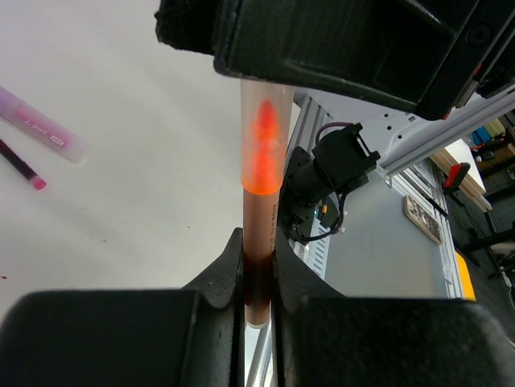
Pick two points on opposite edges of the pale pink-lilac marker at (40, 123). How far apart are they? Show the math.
Actual span ≈ 2.4 cm
Endpoints: (32, 136), (45, 116)
Span in pixels = √((45 - 32)² + (136 - 116)²) = 24 px
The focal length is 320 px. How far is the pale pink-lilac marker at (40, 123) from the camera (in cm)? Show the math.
Distance = focal length × actual span / span in pixels = 320 × 2.4 / 24 = 32.0 cm
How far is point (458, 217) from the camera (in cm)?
372.0
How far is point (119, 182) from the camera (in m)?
0.354
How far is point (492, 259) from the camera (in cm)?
355.5
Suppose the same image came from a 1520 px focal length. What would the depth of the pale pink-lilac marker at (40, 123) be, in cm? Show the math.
Distance = focal length × actual span / span in pixels = 1520 × 2.4 / 24 = 152.0 cm
